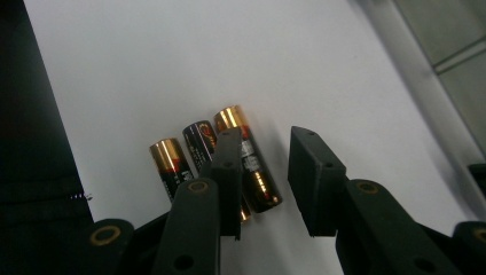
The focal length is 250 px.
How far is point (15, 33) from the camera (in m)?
0.14
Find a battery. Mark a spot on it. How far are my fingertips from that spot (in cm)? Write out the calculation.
Where the fingertips would meet: at (262, 151), depth ≈ 11.2 cm
Battery: at (167, 154), depth ≈ 11.5 cm
Ahead = object depth - fingertip depth = 11.5 - 11.2 = 0.3 cm
Right of the fingertips ≈ -4.3 cm
Down from the fingertips ≈ 0.1 cm
Total distance = √(ahead² + right² + down²) = √(0.3² + (-4.3)² + 0.1²) = 4.3 cm
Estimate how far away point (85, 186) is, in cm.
12.7
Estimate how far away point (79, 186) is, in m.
0.13
